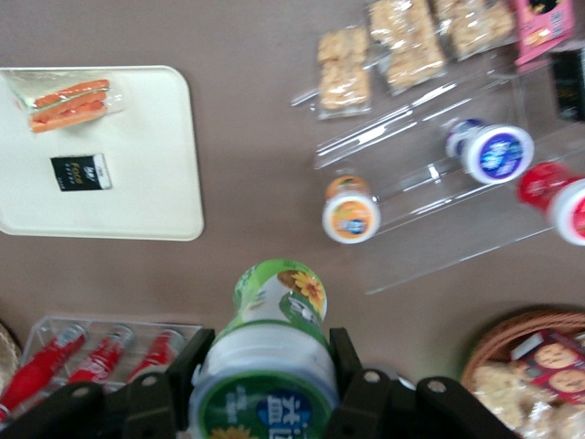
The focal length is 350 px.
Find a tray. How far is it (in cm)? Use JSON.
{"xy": [144, 141], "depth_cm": 53.1}
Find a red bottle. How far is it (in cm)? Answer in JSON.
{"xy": [37, 372], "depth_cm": 57.0}
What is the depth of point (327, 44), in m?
0.44
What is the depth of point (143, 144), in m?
0.53
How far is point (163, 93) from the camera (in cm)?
50.2
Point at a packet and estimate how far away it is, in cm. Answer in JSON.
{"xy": [56, 98], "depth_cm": 44.6}
